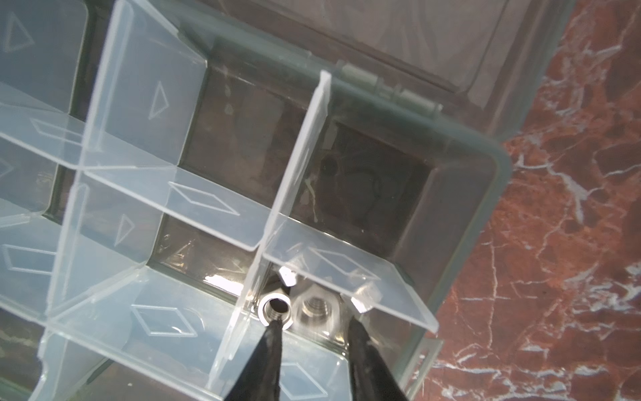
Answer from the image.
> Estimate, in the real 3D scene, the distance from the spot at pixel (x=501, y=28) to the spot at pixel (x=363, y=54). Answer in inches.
It comes to 2.8 in.
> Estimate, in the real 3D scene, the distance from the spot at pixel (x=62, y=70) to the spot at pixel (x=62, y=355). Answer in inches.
It comes to 5.6 in.
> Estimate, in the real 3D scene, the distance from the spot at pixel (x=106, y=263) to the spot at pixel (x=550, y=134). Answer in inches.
It comes to 9.6 in.
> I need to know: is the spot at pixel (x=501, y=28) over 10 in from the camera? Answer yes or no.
no
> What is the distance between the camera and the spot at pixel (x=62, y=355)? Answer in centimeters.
10.8 cm.
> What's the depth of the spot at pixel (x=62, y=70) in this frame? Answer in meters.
0.127 m or so.
